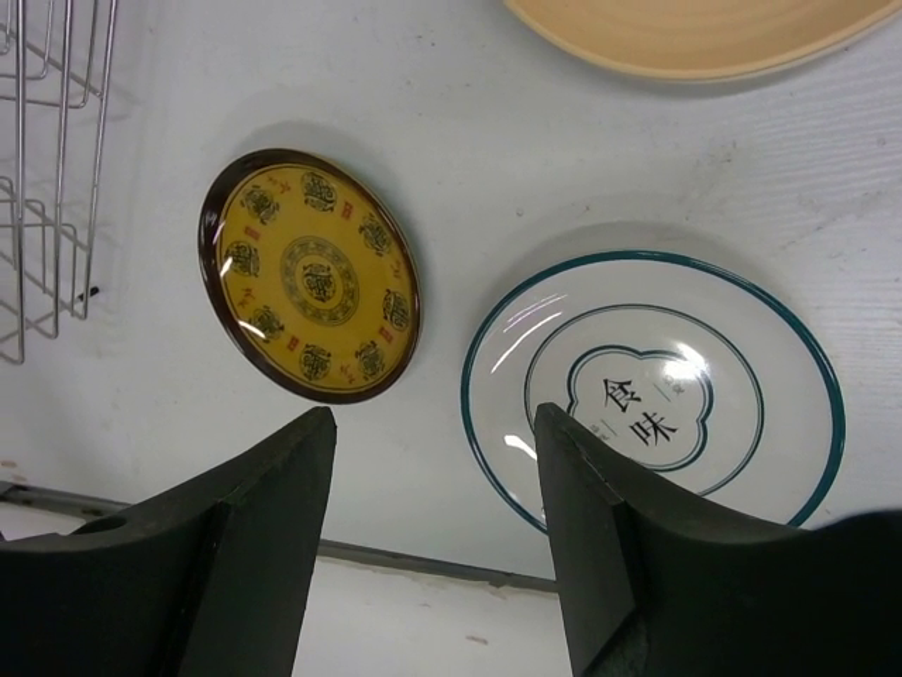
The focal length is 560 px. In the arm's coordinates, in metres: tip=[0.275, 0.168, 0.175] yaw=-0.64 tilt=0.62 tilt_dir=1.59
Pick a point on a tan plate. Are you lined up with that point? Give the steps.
Tan plate: at (307, 268)
Going straight down, the gripper lands at: (557, 279)
Offset right in the image ≈ -0.146 m
Offset up in the image ≈ -0.009 m
Image right, in the arm's axes = (cos(yaw), sin(yaw)) = (cos(-0.64), sin(-0.64)) = (0.802, -0.597)
Image up, in the arm's axes = (-sin(yaw), cos(yaw)) = (0.597, 0.802)
Move = offset right * image right + offset up * image up = -0.146 * (0.802, -0.597) + (-0.009) * (0.597, 0.802) = (-0.122, 0.080) m
Goal = tip + move = (0.275, 0.168) + (-0.122, 0.080) = (0.153, 0.248) m
Length of the move = sqrt((-0.122)^2 + 0.080^2) = 0.146 m
Lined up (within 0.02 m)? 0.146 >= 0.02, so no
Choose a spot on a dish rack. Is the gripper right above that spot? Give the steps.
Dish rack: at (54, 41)
Going straight down, the gripper lands at: (557, 279)
Offset right in the image ≈ -0.313 m
Offset up in the image ≈ 0.116 m
Image right, in the arm's axes = (cos(yaw), sin(yaw)) = (cos(-0.64), sin(-0.64)) = (0.802, -0.597)
Image up, in the arm's axes = (-sin(yaw), cos(yaw)) = (0.597, 0.802)
Move = offset right * image right + offset up * image up = -0.313 * (0.802, -0.597) + 0.116 * (0.597, 0.802) = (-0.182, 0.280) m
Goal = tip + move = (0.275, 0.168) + (-0.182, 0.280) = (0.093, 0.448) m
Length of the move = sqrt((-0.182)^2 + 0.280^2) = 0.334 m
Lined up (within 0.02 m)? 0.334 >= 0.02, so no
